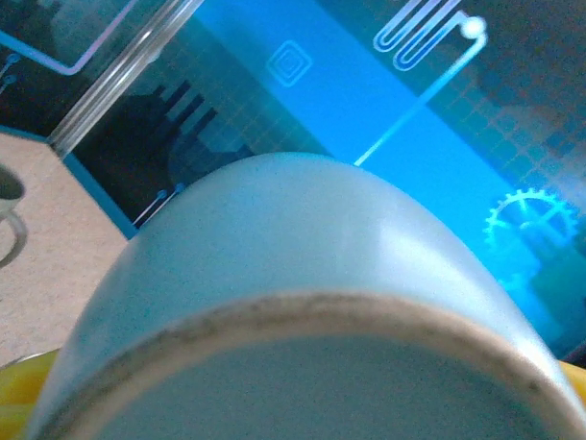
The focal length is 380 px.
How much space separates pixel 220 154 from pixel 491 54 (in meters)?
0.55

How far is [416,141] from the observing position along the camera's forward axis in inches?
28.05

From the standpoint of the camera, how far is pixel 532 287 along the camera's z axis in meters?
0.68

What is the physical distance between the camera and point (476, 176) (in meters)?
0.69

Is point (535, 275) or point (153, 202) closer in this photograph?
point (535, 275)

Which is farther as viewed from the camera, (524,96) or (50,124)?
(50,124)

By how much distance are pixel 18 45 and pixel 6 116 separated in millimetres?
154

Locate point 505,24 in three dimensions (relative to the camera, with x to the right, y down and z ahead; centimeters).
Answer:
(38.9, -35.8, 68.0)

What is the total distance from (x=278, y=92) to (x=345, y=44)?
16.1 centimetres

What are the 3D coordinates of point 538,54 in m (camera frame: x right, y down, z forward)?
(0.443, -0.299, 0.671)

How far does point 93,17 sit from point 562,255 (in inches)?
37.80

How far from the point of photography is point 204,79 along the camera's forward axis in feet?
2.58

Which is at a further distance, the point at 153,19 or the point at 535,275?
the point at 153,19

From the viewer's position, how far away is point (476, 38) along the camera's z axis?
27.15 inches

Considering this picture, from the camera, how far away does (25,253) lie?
0.50 meters

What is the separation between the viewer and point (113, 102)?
2.697 ft

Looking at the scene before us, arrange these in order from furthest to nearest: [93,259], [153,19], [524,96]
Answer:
1. [153,19]
2. [524,96]
3. [93,259]

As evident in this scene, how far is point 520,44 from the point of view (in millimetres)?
677

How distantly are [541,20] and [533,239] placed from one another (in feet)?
1.29

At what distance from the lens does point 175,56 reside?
79.9cm

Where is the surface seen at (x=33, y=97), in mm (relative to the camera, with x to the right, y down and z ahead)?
(-505, -238, 714)

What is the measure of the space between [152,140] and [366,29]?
1.637 feet

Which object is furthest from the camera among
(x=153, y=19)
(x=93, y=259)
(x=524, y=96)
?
(x=153, y=19)
